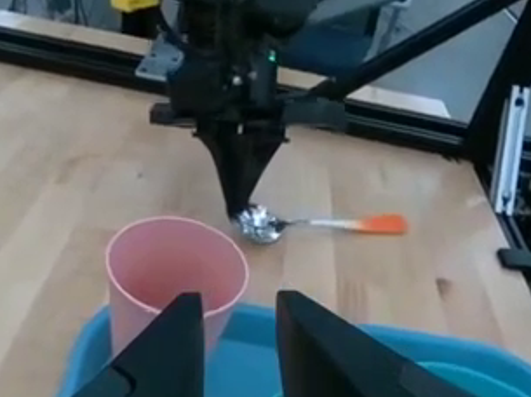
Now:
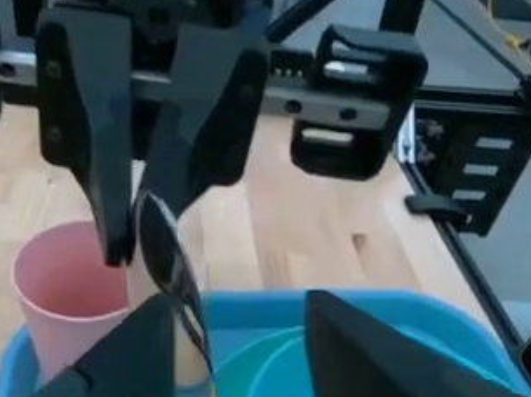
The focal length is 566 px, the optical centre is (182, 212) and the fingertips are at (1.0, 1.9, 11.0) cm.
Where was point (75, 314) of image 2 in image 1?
[157, 305]
